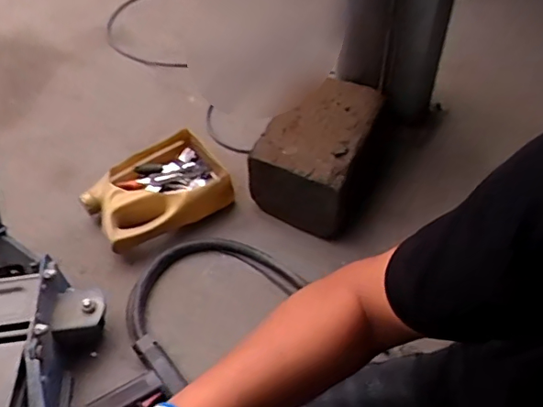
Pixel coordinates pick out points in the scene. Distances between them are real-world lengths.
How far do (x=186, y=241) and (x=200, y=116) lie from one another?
41.1 centimetres

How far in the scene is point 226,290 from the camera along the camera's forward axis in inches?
40.60

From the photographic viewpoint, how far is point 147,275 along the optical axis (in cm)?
100.8

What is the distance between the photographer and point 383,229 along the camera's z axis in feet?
3.78

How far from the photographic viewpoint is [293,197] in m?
1.06

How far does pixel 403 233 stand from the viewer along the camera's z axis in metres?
1.16

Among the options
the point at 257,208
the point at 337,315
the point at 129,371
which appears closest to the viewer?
the point at 337,315

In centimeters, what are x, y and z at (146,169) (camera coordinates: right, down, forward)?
(-28.3, -7.8, 117.5)

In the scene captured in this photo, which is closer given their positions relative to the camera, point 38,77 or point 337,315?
point 337,315

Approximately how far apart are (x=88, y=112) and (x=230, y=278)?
0.63 meters

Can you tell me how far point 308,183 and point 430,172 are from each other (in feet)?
1.41

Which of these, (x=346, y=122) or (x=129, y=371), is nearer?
(x=129, y=371)

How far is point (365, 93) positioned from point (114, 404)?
80.6 centimetres

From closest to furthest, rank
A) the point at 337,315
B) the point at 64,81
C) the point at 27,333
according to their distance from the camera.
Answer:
the point at 337,315 < the point at 27,333 < the point at 64,81

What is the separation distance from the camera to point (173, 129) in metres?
1.35

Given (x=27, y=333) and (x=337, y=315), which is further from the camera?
(x=27, y=333)

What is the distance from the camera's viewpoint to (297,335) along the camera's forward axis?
0.40 metres

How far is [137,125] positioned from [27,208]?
346 millimetres

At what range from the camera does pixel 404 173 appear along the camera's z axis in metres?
1.25

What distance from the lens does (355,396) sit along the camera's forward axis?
1.867 feet

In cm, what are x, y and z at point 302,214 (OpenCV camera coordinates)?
(6.4, 2.2, 108.4)

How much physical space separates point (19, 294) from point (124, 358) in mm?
218

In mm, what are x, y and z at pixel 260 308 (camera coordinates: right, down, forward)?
(-22, 206, 1017)
